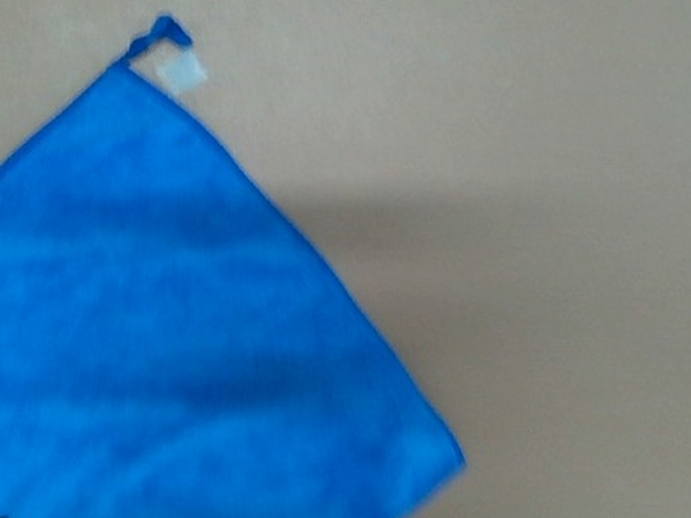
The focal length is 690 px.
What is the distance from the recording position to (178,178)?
0.350 m

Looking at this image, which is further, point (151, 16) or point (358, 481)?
point (358, 481)

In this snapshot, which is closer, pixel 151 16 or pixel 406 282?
pixel 151 16

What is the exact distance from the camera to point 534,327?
0.390 m

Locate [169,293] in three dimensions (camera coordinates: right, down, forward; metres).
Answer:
(-0.094, 0.019, 0.359)

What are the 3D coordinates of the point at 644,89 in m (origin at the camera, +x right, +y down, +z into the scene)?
(0.152, -0.087, 0.376)

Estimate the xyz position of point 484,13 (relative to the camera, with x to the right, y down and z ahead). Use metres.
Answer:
(0.069, -0.123, 0.359)

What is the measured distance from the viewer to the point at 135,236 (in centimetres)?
35.2

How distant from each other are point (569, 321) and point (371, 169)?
5.48 inches

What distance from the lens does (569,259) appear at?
1.267 feet

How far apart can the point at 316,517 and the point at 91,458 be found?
0.133 m

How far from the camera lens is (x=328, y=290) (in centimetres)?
36.9

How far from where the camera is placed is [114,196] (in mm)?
347

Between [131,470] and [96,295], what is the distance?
0.103m

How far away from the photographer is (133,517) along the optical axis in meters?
0.377

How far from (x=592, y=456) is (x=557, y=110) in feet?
0.644

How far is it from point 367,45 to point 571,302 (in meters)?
0.177

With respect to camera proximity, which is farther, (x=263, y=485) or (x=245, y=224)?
(x=263, y=485)

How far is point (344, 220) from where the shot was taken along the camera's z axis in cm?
36.9

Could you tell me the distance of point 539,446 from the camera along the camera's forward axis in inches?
15.84

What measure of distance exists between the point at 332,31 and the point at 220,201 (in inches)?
4.05
